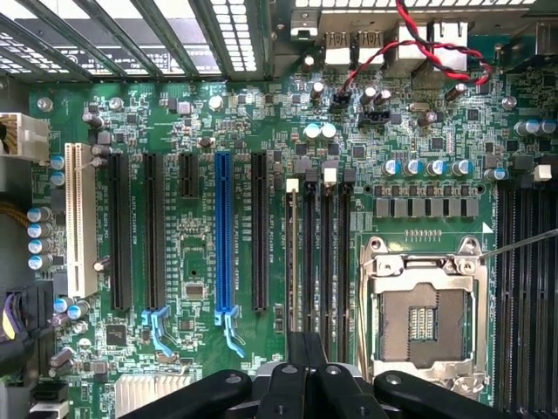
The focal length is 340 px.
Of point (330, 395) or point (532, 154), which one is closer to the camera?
point (330, 395)

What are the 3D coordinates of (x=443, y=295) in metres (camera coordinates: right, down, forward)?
(0.097, 0.048, 0.201)

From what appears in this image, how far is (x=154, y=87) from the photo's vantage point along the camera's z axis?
0.20 meters

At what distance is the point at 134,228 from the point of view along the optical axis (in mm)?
202

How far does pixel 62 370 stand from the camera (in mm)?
202

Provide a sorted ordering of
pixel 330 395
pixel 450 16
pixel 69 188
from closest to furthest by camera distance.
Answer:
pixel 330 395, pixel 450 16, pixel 69 188

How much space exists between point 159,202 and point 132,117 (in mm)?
53

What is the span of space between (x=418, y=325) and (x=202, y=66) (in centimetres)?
19.9

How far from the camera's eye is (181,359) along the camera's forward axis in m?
0.21

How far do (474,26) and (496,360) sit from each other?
0.19 metres

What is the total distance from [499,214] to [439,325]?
0.07m

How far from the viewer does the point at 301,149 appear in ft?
0.66

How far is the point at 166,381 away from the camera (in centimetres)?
20.2

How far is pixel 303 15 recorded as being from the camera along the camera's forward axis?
16.7cm

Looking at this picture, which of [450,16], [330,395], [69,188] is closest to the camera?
[330,395]

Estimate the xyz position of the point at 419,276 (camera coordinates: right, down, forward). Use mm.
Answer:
(82, 36, 199)

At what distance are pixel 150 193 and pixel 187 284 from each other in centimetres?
5.7

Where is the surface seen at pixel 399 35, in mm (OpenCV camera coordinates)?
(61, -89, 170)

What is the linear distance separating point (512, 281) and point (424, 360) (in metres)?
0.07

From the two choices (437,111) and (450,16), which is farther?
(437,111)

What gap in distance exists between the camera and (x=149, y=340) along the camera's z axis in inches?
8.08

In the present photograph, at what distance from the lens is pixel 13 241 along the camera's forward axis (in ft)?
0.64

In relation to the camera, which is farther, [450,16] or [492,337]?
[492,337]
